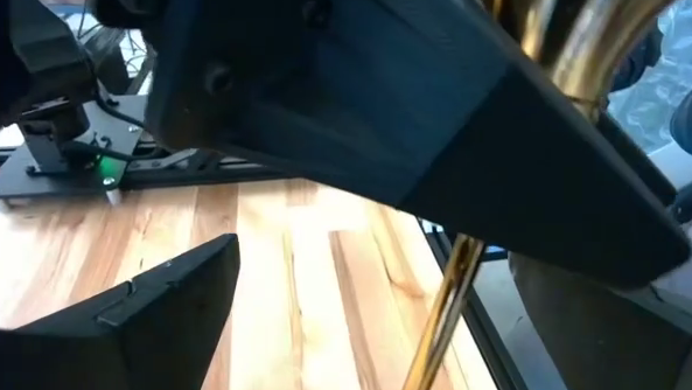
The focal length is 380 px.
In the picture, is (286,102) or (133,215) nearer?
(286,102)

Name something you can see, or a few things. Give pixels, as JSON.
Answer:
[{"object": "thin stem", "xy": [445, 307]}]

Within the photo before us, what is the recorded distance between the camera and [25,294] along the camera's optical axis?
0.996 feet

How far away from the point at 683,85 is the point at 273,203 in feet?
6.752

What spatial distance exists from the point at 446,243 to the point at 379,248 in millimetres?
66

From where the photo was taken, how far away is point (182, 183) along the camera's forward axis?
41.9cm

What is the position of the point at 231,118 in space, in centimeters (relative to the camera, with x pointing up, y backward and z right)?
(1.3, -6.3, -1.9)

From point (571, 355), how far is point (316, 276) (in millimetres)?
263

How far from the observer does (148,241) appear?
0.355 meters

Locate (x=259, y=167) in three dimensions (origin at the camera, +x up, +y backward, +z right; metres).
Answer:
(0.031, -0.426, -0.098)

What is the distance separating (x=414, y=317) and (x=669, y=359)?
0.252 meters

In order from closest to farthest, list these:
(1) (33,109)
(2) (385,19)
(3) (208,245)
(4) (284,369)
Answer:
(2) (385,19), (3) (208,245), (4) (284,369), (1) (33,109)

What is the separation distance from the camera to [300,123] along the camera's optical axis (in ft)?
0.206

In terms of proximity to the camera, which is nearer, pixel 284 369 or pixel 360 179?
pixel 360 179

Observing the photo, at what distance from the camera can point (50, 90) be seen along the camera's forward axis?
329 millimetres

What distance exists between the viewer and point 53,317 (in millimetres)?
62

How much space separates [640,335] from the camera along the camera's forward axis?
0.066 m

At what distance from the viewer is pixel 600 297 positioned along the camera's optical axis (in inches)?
2.95
